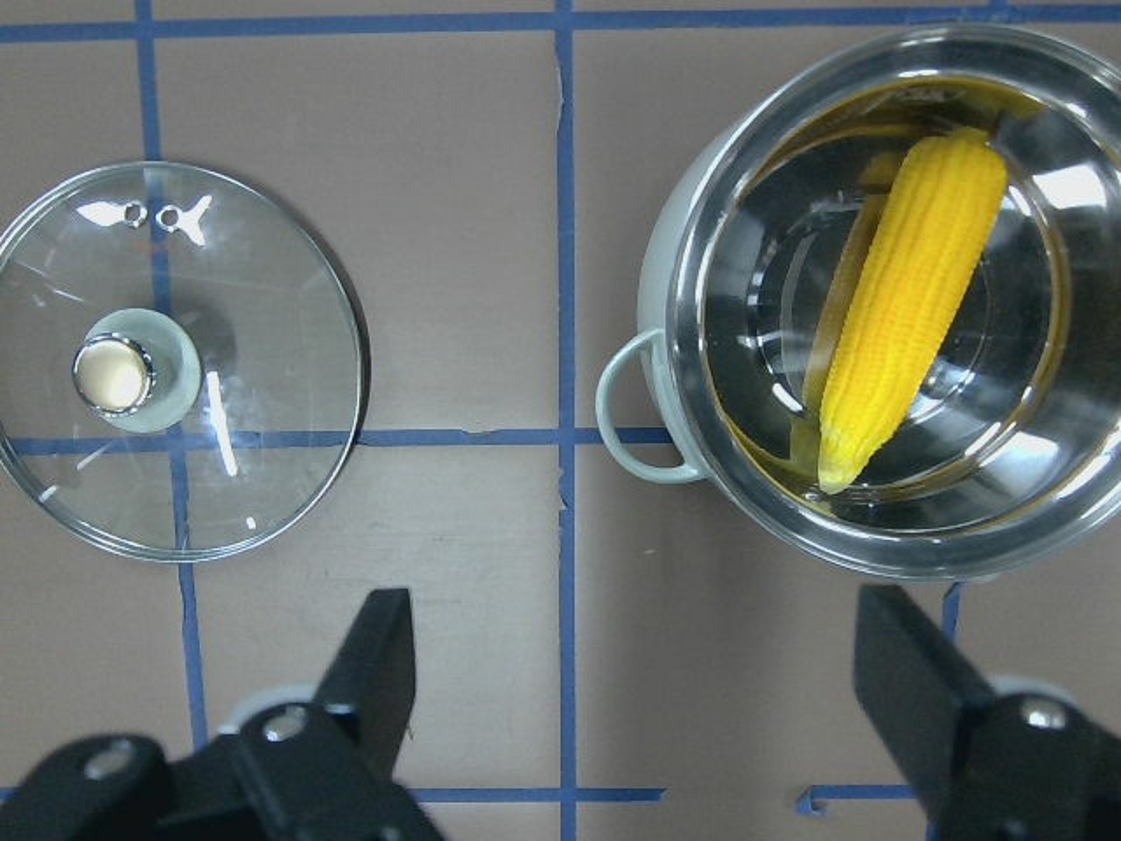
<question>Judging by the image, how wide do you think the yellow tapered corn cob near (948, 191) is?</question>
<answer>4.6 cm wide.</answer>
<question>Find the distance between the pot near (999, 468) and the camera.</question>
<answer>Roughly 40.8 cm.</answer>
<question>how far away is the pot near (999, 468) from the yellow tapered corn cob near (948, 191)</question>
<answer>Best guess: 13.9 cm.</answer>
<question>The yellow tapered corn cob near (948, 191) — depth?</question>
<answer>Estimated at 37.5 cm.</answer>
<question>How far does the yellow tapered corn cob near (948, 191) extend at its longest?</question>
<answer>About 18.3 cm, I think.</answer>
